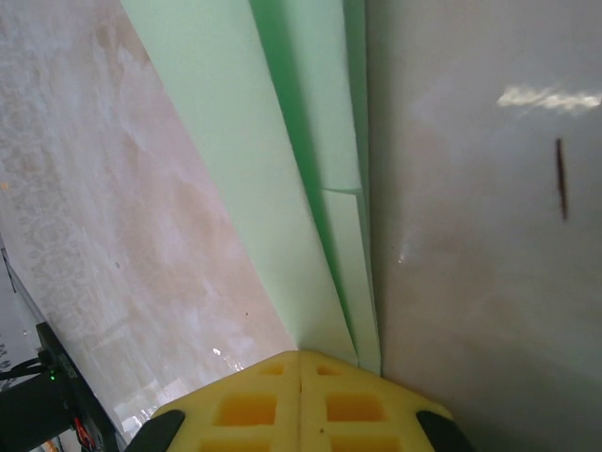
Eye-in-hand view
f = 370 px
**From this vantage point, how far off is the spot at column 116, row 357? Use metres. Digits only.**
0.226

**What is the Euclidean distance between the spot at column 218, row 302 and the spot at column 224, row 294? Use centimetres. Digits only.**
0.6

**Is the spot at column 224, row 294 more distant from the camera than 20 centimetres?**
no

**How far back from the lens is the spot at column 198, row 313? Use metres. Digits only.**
0.129

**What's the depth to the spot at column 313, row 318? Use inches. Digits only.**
3.3

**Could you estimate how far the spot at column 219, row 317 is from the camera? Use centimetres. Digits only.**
11.9

